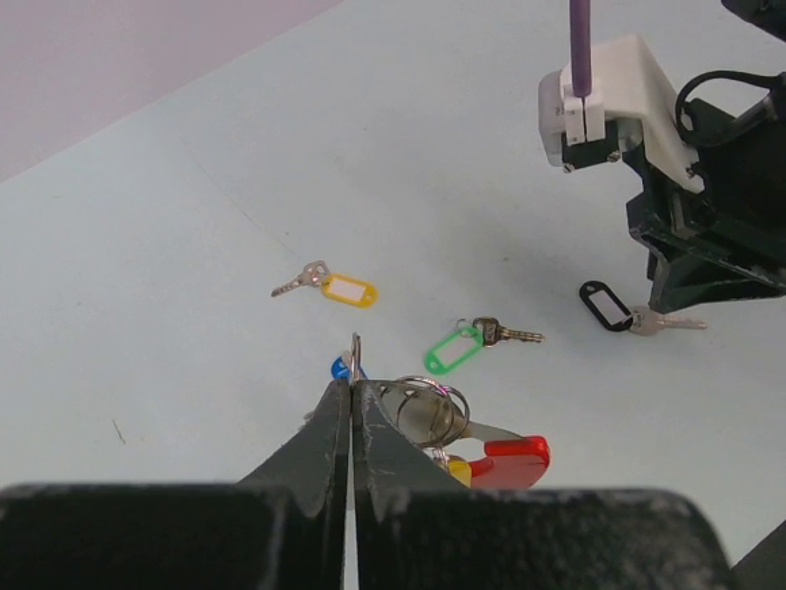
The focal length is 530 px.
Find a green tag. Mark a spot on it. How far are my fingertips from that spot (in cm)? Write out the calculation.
Where the fingertips would meet: pixel (350, 392), depth ~ 14.9 cm
Green tag: pixel (462, 345), depth ~ 39.5 cm
Ahead = object depth - fingertip depth = 39.5 - 14.9 = 24.6 cm
Right of the fingertips ~ 8.1 cm
Down from the fingertips ~ -0.6 cm
Total distance = sqrt(ahead**2 + right**2 + down**2) = sqrt(24.6**2 + 8.1**2 + (-0.6)**2) = 25.9 cm
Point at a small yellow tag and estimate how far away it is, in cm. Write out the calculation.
Position in the image: (347, 290)
Edges: (324, 282), (376, 299)
Apparent span = sqrt((376 - 324)**2 + (299 - 282)**2) = 55 px
Physical span ~ 4.6 cm
Depth = focal length * physical span / apparent span = 530 * 4.6 / 55 = 44.3 cm
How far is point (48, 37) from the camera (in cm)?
53.1
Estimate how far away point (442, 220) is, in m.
0.463
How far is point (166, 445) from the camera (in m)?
0.391
